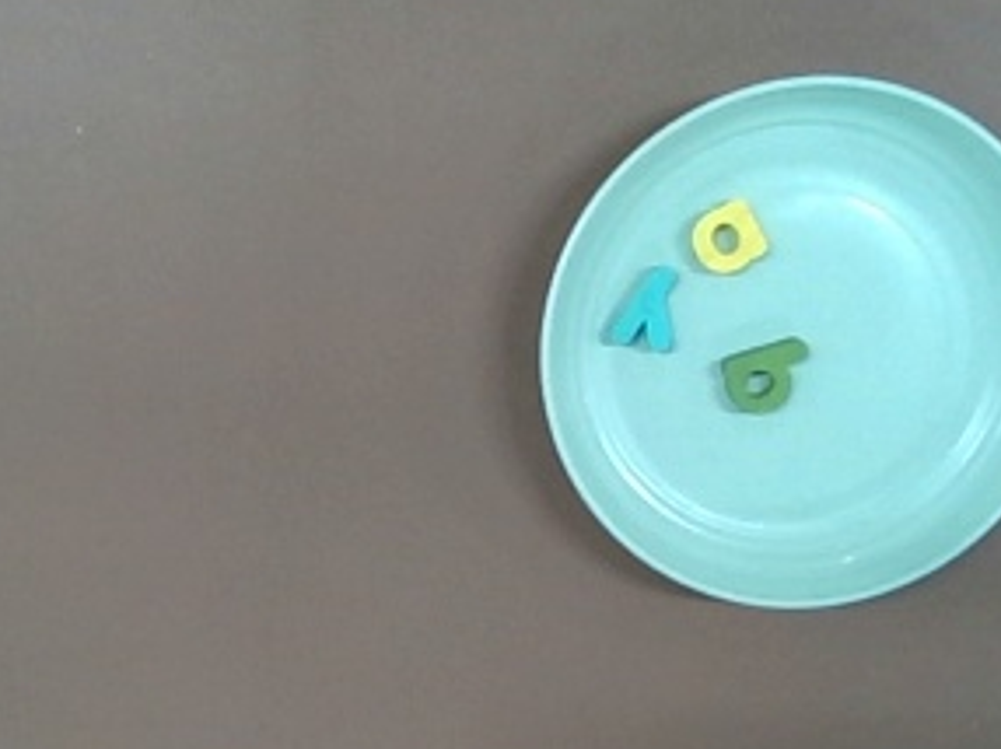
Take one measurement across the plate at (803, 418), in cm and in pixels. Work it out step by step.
Physical span ≈ 19.9 cm
Opposite edges: (808, 78), (808, 607)
Apparent span = 607 - 78 = 529 px
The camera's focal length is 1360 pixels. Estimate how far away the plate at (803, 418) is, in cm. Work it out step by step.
Depth = focal length · physical span / apparent span = 1360 · 19.9 / 529 = 51.2 cm
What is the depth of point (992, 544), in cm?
54.3
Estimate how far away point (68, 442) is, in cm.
55.6
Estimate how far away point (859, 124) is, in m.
0.50
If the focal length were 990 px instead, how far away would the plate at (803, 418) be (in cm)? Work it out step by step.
Depth = focal length · physical span / apparent span = 990 · 19.9 / 529 = 37.2 cm
